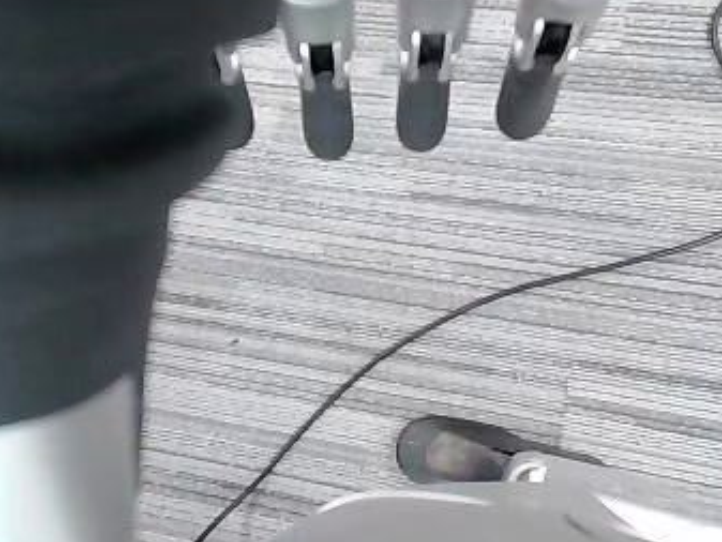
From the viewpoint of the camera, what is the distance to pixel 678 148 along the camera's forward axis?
2.061 ft

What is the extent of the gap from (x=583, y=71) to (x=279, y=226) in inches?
11.94

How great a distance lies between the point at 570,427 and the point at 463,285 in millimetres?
155

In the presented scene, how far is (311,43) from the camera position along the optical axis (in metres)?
0.17

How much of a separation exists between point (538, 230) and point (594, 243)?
48 mm

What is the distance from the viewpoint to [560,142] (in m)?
0.64

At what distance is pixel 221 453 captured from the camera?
637 millimetres

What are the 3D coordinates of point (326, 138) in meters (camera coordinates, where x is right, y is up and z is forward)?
(-0.011, 0.040, 0.210)

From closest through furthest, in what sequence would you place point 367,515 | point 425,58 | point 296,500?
point 367,515, point 425,58, point 296,500

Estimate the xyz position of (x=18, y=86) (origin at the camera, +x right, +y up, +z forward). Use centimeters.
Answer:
(-2.2, 1.2, 4.4)

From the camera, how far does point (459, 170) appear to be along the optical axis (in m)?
0.65

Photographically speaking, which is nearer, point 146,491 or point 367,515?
point 367,515

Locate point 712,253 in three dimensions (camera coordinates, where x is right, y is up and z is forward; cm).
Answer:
(29.5, 1.2, 61.9)

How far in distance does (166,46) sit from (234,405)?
619 millimetres

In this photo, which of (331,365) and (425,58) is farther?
(331,365)

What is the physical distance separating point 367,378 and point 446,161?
213mm

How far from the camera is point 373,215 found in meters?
0.65

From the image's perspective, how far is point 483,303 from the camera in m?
0.63

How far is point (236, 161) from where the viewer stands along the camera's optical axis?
668 millimetres

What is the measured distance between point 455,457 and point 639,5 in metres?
0.42

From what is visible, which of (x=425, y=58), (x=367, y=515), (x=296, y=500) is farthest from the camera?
(x=296, y=500)

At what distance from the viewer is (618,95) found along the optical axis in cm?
63.9
